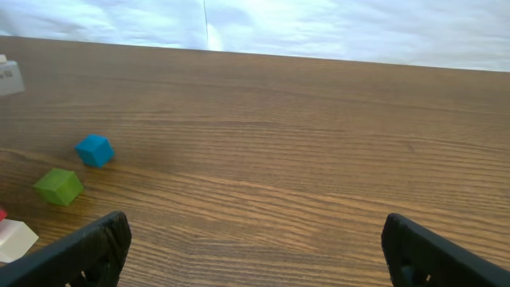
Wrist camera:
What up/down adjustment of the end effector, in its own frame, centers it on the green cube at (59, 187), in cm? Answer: Down: 8.6 centimeters.
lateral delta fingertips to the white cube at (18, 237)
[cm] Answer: Left: 20.5 centimeters.
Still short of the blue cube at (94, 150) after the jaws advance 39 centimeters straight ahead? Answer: No.
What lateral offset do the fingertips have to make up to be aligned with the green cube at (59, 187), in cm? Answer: Left: 19.8 centimeters.
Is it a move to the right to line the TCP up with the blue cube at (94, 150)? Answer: No.
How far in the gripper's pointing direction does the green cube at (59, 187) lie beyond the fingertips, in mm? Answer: 132 millimeters.
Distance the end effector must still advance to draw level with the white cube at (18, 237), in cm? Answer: 8.3 centimeters.
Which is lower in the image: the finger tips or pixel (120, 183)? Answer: The finger tips.
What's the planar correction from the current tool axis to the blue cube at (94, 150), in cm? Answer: Left: 19.0 centimeters, down: 7.4 centimeters.
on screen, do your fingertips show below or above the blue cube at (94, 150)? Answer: Below.
